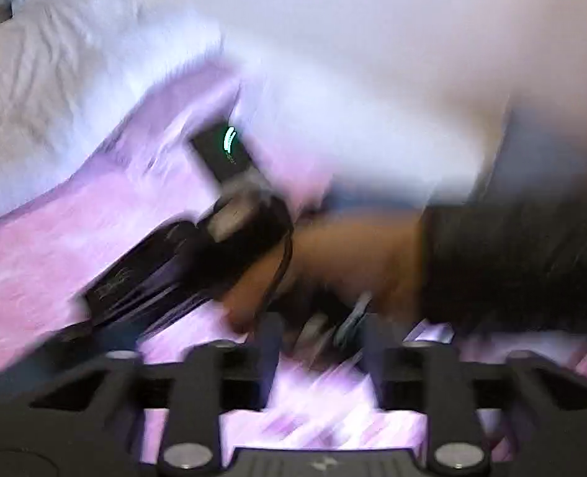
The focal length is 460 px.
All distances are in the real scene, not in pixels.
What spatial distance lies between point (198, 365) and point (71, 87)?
1019mm

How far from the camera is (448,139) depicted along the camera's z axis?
1.146m

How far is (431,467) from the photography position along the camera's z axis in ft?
0.198

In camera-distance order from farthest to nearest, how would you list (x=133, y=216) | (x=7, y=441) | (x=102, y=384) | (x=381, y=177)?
(x=381, y=177)
(x=133, y=216)
(x=102, y=384)
(x=7, y=441)

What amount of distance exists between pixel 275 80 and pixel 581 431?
4.437ft

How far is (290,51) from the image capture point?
129.2cm

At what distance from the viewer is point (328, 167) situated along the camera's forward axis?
48.78 inches

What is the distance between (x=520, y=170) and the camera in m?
0.826

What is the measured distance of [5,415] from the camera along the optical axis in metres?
0.066

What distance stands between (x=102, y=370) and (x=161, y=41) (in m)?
1.070

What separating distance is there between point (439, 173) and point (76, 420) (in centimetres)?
120.4

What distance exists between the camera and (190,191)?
1000mm

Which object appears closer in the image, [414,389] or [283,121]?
[414,389]

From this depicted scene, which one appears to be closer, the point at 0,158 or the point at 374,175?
the point at 0,158

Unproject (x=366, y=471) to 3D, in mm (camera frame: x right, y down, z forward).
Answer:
(10, 34, 61)

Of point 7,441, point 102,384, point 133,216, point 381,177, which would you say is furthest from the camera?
point 381,177

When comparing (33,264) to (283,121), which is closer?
(33,264)

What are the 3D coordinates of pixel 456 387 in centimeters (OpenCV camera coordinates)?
(3.1, 2.9, 8.3)

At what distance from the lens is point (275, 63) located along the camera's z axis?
129.5cm

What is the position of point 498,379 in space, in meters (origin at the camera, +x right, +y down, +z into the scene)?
(0.043, 0.031, 0.090)

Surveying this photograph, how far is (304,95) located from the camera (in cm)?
129.8

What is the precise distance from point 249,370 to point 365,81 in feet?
4.011

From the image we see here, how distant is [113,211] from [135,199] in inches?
2.52
